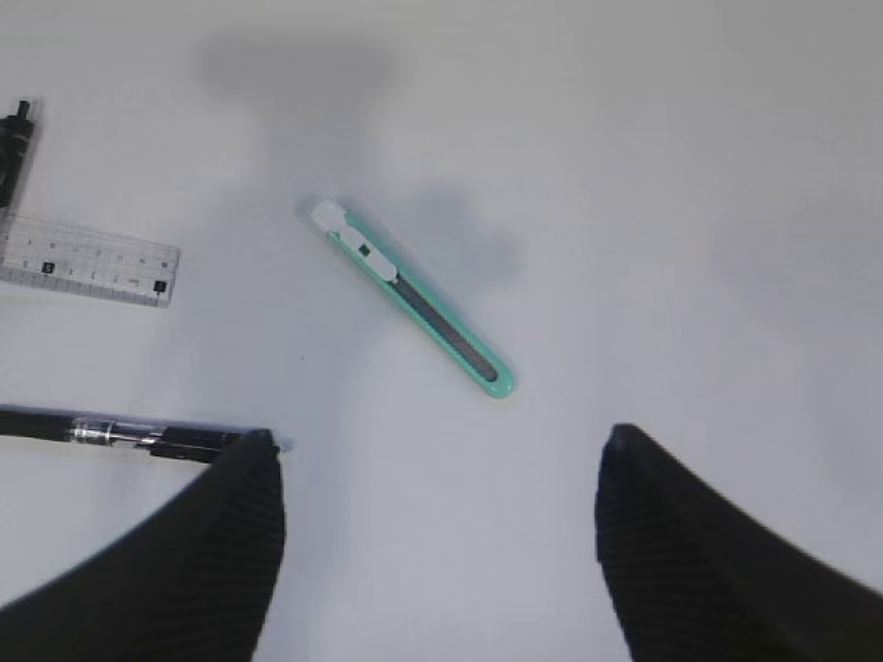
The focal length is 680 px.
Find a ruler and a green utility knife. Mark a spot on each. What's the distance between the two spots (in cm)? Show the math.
Ruler: at (47, 255), depth ≈ 32.1 cm
Green utility knife: at (341, 226), depth ≈ 32.1 cm
Gap across the image ≈ 13.8 cm
Depth gap = 32.1 - 32.1 = 0.0 cm
Total distance = √(gap across the image² + depth gap²) = √(13.8² + 0.0²) = 13.8 cm
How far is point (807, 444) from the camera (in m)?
0.333
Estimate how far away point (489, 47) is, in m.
0.347
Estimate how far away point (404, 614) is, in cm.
31.5
